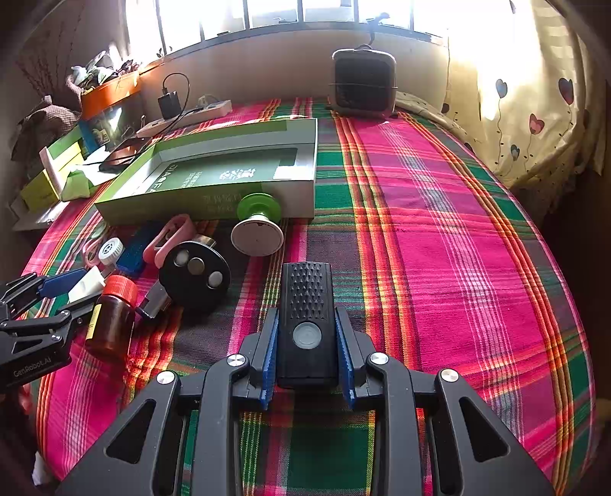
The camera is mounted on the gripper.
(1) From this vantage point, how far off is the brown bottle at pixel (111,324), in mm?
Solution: 101 mm
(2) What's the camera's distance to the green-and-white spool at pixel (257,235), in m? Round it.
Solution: 0.15 m
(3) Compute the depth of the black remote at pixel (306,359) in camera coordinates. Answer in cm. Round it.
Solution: 9 cm
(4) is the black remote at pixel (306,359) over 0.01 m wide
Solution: Yes
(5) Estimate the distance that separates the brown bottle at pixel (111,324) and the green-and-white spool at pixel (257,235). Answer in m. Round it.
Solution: 0.11 m
